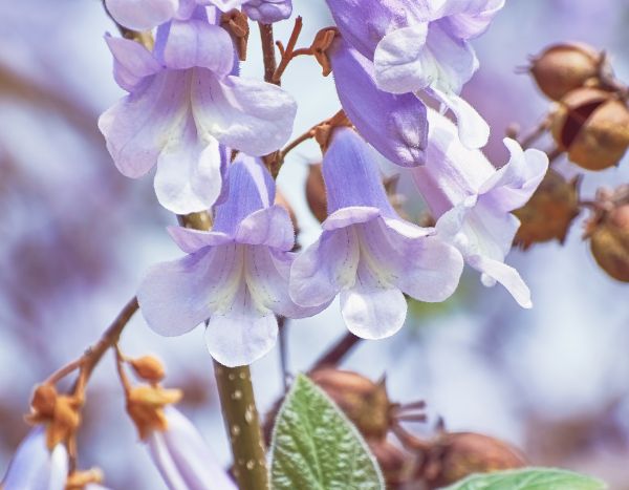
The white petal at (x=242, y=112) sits 42.6cm from the camera.
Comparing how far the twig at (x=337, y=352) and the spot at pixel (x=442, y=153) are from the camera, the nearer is the spot at pixel (x=442, y=153).
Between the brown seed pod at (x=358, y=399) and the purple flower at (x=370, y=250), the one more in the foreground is the purple flower.
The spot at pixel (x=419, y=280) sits 43.8cm from the camera.
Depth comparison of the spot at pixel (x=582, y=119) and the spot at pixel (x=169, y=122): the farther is the spot at pixel (x=582, y=119).
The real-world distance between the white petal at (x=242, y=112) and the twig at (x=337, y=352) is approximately 15.9cm.
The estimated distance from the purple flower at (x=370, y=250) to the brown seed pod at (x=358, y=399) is 10.5cm.
